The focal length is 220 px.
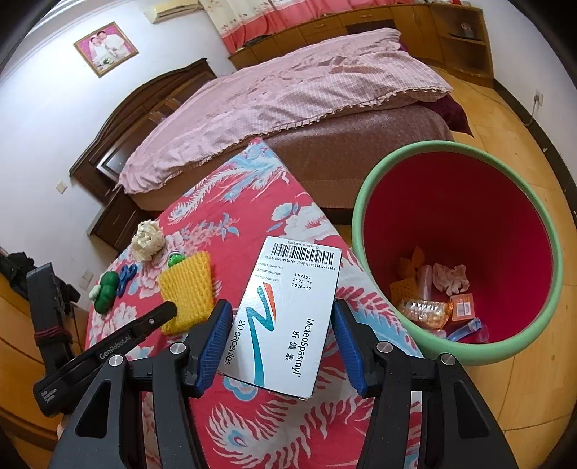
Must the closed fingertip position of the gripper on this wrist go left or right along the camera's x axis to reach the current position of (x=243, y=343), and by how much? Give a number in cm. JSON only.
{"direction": "left", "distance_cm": 2.1}

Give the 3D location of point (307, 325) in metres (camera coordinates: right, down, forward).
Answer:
(0.012, 0.040, 0.108)

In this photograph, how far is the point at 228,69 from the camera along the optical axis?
2.328 meters

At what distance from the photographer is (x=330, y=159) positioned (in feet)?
1.892

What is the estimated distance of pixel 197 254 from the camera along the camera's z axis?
239mm

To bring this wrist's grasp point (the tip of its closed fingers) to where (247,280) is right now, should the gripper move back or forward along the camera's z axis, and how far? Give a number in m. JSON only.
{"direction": "forward", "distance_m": 0.077}

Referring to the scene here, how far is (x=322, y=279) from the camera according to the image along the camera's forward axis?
12.2 cm

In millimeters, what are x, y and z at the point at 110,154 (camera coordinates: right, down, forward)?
(-1484, -789, 1359)

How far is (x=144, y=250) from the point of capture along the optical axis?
0.292m

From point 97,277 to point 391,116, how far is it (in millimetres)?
2216

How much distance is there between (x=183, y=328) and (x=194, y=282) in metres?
0.051

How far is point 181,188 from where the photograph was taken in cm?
101.7

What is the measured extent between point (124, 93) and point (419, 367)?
101.72 inches

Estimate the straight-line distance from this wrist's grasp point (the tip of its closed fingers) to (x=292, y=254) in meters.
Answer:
0.033

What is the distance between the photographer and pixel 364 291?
0.490 feet

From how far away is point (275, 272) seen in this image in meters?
0.125

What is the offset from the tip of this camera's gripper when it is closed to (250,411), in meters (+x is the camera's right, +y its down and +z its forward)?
(-0.027, 0.088, 0.005)

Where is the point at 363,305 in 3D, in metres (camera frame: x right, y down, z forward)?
(0.055, 0.041, 0.144)

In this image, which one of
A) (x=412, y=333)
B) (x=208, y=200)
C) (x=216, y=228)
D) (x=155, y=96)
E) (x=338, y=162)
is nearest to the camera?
(x=412, y=333)

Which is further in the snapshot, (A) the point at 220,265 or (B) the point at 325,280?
(A) the point at 220,265

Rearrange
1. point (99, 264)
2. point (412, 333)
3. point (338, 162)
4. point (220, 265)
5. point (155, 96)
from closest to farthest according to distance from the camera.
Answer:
point (412, 333)
point (220, 265)
point (338, 162)
point (99, 264)
point (155, 96)

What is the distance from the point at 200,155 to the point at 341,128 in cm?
56.8

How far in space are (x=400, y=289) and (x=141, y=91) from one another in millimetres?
2527

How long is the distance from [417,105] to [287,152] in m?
0.394

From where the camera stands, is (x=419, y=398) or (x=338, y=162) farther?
(x=338, y=162)

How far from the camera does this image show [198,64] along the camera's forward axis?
189.0 cm

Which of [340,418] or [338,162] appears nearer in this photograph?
[340,418]
